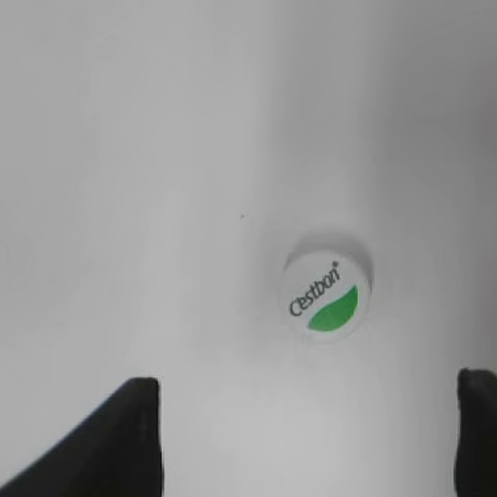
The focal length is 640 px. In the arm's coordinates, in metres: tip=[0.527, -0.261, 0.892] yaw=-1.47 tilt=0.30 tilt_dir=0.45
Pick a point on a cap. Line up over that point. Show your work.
Cap: pixel (329, 295)
Going straight down, the gripper lands at: (331, 332)
Offset right in the picture ~ -0.001 m
Offset up in the picture ~ 0.012 m
Picture right, in the arm's axes = (cos(yaw), sin(yaw)) = (cos(-1.47), sin(-1.47)) = (0.101, -0.995)
Picture up, in the arm's axes = (-sin(yaw), cos(yaw)) = (0.995, 0.101)
Move = offset right * picture right + offset up * picture up = -0.001 * (0.101, -0.995) + 0.012 * (0.995, 0.101) = (0.012, 0.002) m
New position = tip + move = (0.527, -0.261) + (0.012, 0.002) = (0.539, -0.259) m
Length of the move = sqrt(0.012**2 + 0.002**2) = 0.012 m
Lined up before moving (within 0.02 m)? 0.012 < 0.02, so yes
